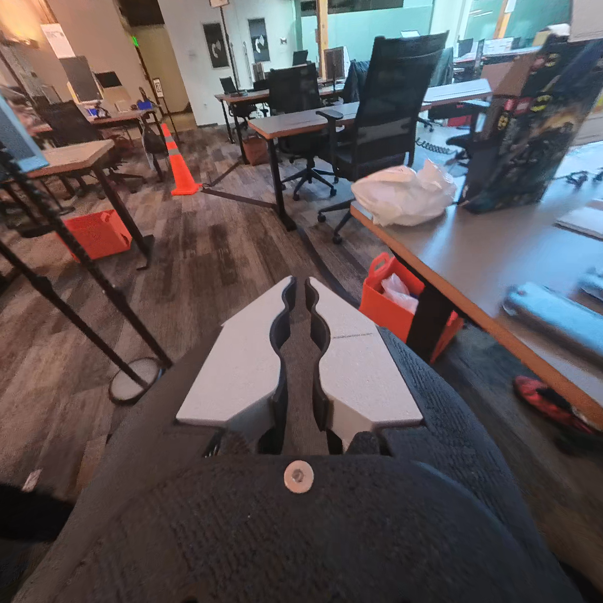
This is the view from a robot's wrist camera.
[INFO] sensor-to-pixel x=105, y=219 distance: 2.081 meters
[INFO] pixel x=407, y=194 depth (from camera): 0.607 meters
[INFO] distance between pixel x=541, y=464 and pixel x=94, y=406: 1.737 meters
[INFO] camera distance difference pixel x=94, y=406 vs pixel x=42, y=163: 0.529 meters
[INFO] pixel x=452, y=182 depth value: 0.684 meters
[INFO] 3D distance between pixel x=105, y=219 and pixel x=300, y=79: 2.171 meters
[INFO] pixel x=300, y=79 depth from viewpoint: 2.401 meters
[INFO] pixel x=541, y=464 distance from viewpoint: 0.823 meters
